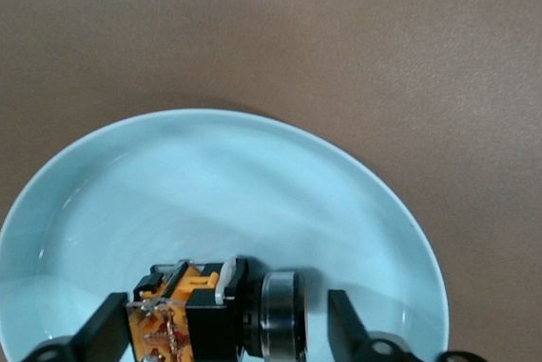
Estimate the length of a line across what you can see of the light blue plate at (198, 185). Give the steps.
Actual span ≈ 16.0 cm
Opposite edges: (1, 232), (430, 249)
Span in the image = √((430 - 1)² + (249 - 232)²) = 429 px
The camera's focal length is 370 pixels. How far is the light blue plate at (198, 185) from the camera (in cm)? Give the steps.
Depth = focal length · actual span / span in the image = 370 · 16.0 / 429 = 13.8 cm
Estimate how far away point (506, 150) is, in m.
0.13
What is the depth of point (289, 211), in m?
0.15
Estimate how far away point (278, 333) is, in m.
0.13
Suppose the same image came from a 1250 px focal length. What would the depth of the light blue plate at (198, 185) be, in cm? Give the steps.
Depth = focal length · actual span / span in the image = 1250 · 16.0 / 429 = 46.6 cm
